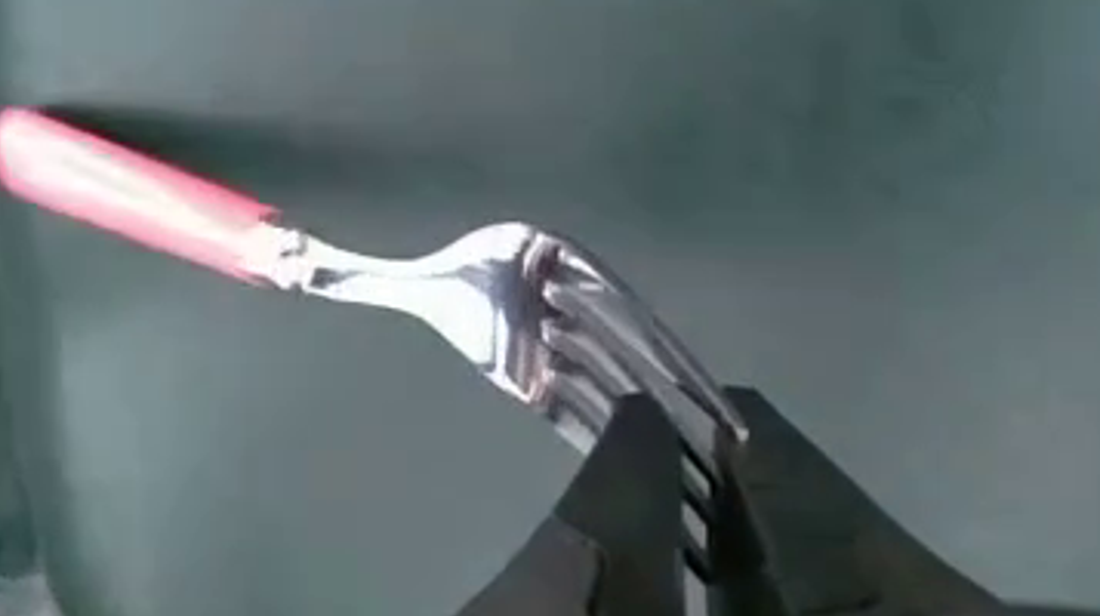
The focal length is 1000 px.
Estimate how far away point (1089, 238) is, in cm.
14.6
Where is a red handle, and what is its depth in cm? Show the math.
Pixel: (66, 170)
Edges: (117, 231), (147, 157)
Apparent span = sqrt((147 - 117)**2 + (231 - 157)**2) = 80 px
True span ~ 1.5 cm
Distance = focal length * true span / apparent span = 1000 * 1.5 / 80 = 18.8 cm
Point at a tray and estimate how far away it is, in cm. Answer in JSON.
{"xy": [975, 23], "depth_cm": 14.2}
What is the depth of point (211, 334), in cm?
21.1
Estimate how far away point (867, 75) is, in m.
0.149
